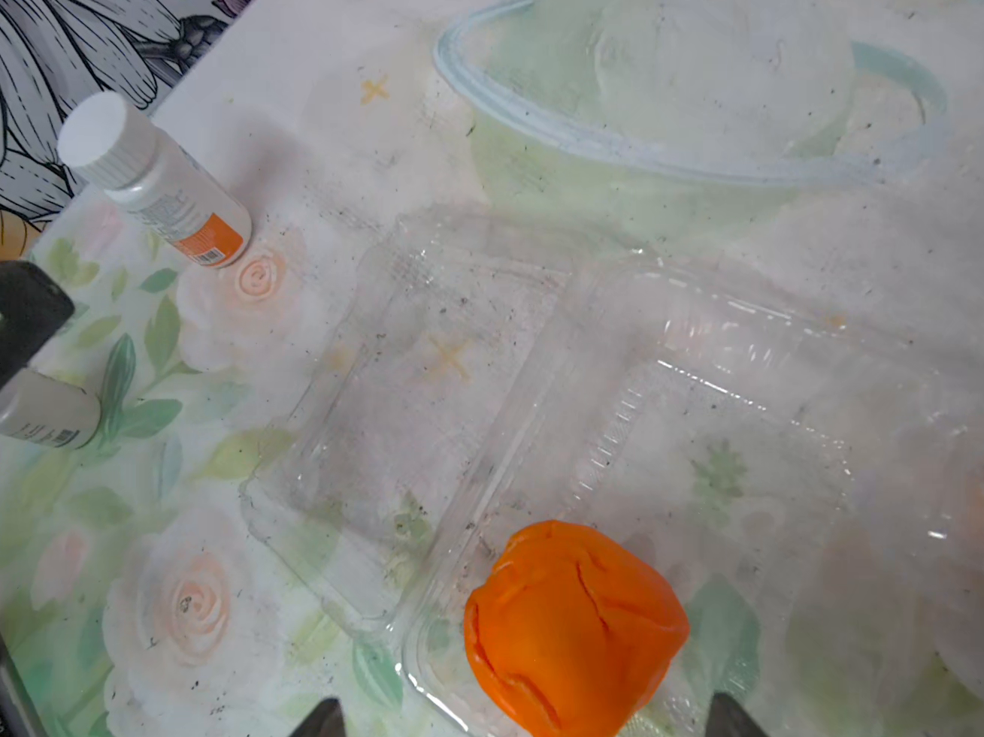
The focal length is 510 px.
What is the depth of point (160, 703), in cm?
24.5
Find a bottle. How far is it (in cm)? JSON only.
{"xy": [116, 149], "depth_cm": 23.1}
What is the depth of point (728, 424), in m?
0.217
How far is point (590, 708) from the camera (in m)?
0.148
